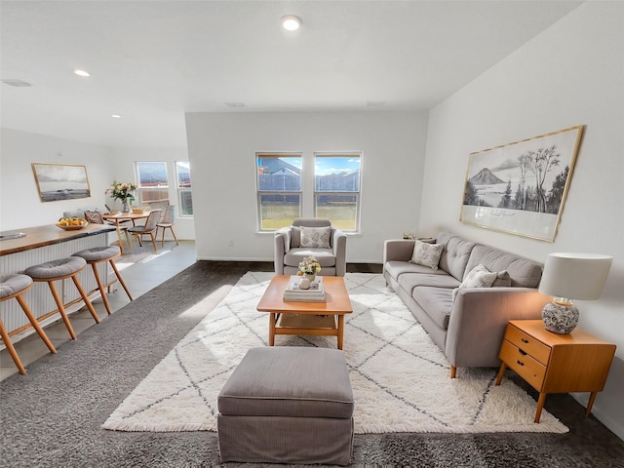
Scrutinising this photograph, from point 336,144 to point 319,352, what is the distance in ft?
12.4

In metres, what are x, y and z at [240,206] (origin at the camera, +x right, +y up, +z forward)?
(-1.35, 0.52, 4.91)

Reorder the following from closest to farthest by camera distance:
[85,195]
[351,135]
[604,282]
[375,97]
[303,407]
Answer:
1. [303,407]
2. [604,282]
3. [375,97]
4. [351,135]
5. [85,195]

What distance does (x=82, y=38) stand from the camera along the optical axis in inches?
87.9

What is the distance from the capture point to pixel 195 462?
1.38 metres

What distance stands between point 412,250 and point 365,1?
9.05 ft

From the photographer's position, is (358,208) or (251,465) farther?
(358,208)

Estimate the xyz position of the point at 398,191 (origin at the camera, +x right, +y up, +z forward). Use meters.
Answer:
(1.56, 0.77, 4.73)

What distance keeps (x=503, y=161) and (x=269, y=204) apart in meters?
3.63

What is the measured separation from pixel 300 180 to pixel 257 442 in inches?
160

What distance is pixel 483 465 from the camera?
54.6 inches

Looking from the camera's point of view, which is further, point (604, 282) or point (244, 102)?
point (244, 102)

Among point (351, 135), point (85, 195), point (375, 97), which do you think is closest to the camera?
point (375, 97)

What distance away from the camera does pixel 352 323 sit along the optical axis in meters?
2.77

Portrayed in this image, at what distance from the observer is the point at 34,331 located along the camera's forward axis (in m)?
2.56

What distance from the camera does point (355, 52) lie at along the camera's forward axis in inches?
96.7

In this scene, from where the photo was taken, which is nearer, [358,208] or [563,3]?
[563,3]

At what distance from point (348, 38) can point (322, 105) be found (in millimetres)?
1942

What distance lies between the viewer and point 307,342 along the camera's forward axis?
242 cm

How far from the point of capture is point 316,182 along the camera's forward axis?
16.0 feet

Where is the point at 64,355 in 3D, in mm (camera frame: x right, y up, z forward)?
(-2088, -1026, 2205)

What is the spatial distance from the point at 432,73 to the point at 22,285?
14.1 ft

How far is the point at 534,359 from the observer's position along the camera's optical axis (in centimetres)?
163
